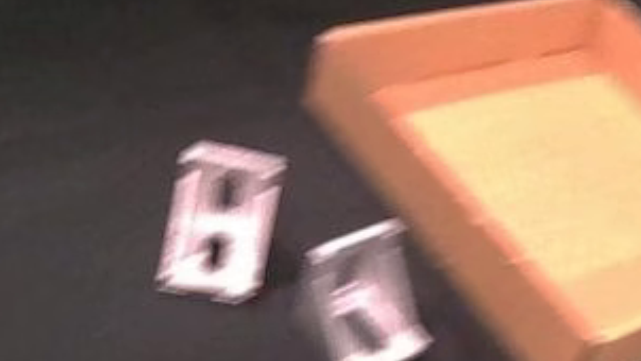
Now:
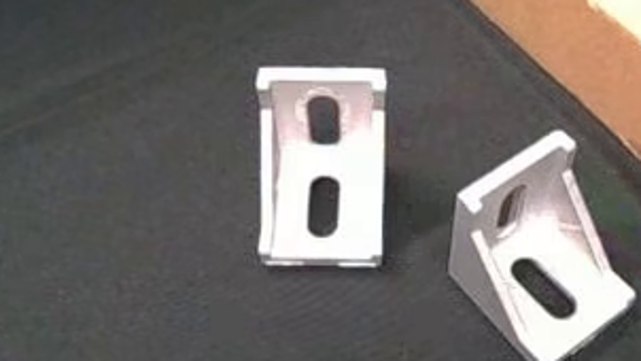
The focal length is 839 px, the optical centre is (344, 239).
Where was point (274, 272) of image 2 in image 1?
[165, 297]
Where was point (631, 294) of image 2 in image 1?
[429, 340]
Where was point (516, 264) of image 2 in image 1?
[346, 312]
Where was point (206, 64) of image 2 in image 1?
[139, 144]
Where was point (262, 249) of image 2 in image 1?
[160, 278]
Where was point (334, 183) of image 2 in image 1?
[223, 240]
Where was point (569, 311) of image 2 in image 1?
[380, 348]
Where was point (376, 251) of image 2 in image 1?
[244, 291]
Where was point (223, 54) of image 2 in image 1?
[153, 139]
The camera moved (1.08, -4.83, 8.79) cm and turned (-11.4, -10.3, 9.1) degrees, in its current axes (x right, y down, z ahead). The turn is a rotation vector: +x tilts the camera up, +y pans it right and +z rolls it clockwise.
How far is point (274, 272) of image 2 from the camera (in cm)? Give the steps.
In image 1: (165, 297)
Lens distortion: small
Corrected for the turn = (165, 297) rotated by (11.4, 10.3, -9.1) degrees = (316, 145)
Shift in y = 145 - 272 = -127 px
Pixels from centre = 145 - 239 = -94 px
Depth = (focal length * move down - pixels from centre * move ahead) / shift = (839 * (-4.83) - (-94) * 8.79) / (-127) = (-4052.37 - (-826.26)) / (-127) = -3226.11 / (-127) = 25.4 cm
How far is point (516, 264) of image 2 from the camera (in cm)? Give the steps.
In image 1: (346, 312)
Lens distortion: small
Corrected for the turn = (346, 312) rotated by (11.4, 10.3, -9.1) degrees = (497, 131)
Shift in y = 131 - 264 = -133 px
Pixels from centre = 131 - 239 = -108 px
Depth = (focal length * move down - pixels from centre * move ahead) / shift = (839 * (-4.83) - (-108) * 8.79) / (-133) = (-4052.37 - (-949.32)) / (-133) = -3103.05 / (-133) = 23.3 cm
